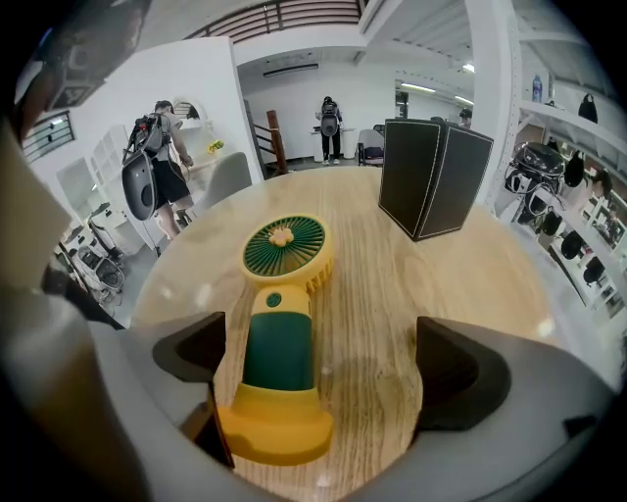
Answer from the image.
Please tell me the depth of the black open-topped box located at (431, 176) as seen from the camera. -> Looking through the camera, the black open-topped box located at (431, 176) is about 102 mm away.
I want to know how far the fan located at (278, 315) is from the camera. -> The camera's distance to the fan located at (278, 315) comes out to 95 mm.
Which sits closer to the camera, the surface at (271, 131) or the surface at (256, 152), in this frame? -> Comparing the surface at (271, 131) with the surface at (256, 152), the nearer to the camera is the surface at (256, 152).
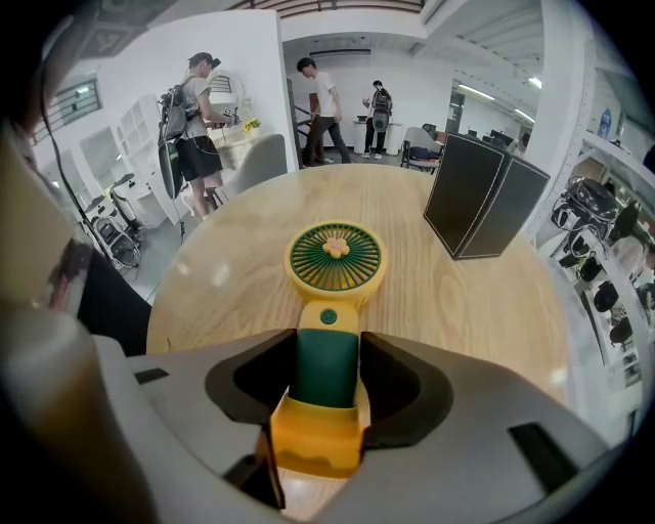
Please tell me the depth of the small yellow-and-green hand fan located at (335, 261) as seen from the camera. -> Looking through the camera, the small yellow-and-green hand fan located at (335, 261) is about 106 mm away.
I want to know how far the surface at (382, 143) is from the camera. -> The camera's distance to the surface at (382, 143) comes out to 2903 mm.
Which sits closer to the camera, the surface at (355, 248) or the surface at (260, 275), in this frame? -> Comparing the surface at (355, 248) with the surface at (260, 275), the nearer to the camera is the surface at (355, 248).
